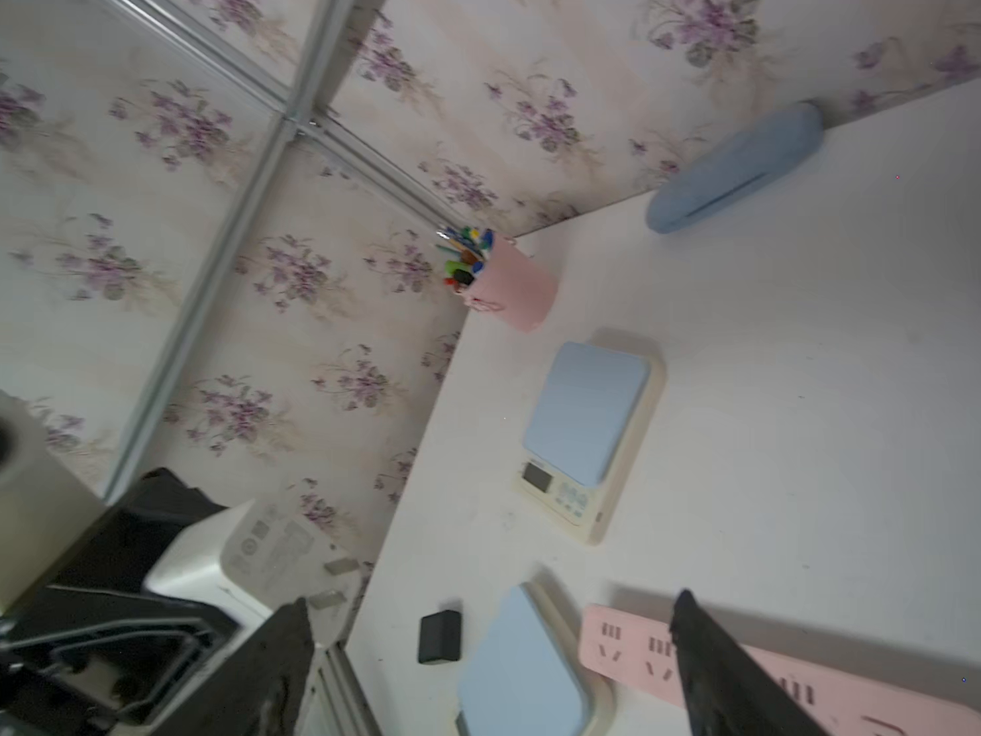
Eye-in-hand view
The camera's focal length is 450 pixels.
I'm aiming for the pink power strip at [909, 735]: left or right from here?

right

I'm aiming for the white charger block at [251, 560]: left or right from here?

left

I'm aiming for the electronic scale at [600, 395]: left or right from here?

right

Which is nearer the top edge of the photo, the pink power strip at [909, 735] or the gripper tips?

the gripper tips

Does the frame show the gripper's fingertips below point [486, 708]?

no

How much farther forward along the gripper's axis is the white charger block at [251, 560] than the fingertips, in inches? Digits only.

2

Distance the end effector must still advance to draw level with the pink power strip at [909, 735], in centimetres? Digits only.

5

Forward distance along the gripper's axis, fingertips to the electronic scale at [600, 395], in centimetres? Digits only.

32

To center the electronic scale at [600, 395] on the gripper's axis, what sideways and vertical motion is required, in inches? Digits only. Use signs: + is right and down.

[4, 5]

